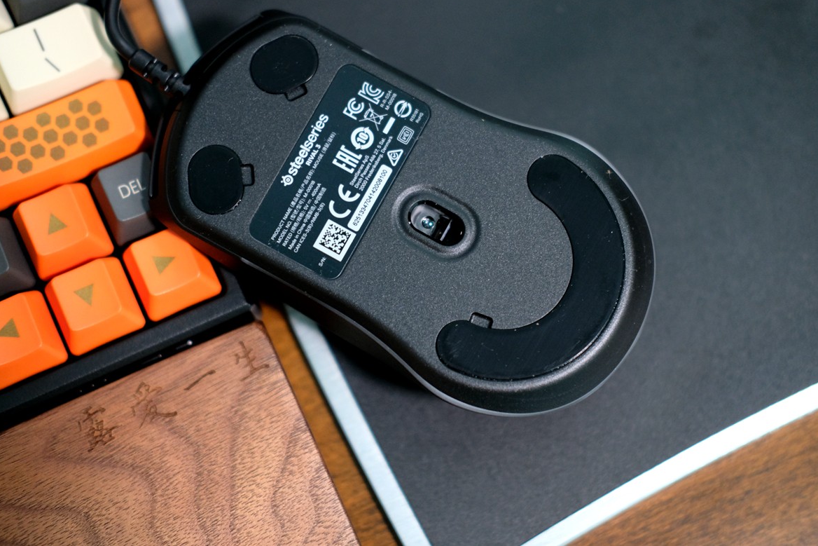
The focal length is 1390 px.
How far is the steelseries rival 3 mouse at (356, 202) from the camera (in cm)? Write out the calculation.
Edges: (170, 115), (640, 328)
True span: about 12.1 cm
Span in pixels = sqrt((640 - 170)^2 + (328 - 115)^2) = 516 px
Depth = focal length * true span / span in pixels = 1390 * 12.1 / 516 = 32.6 cm
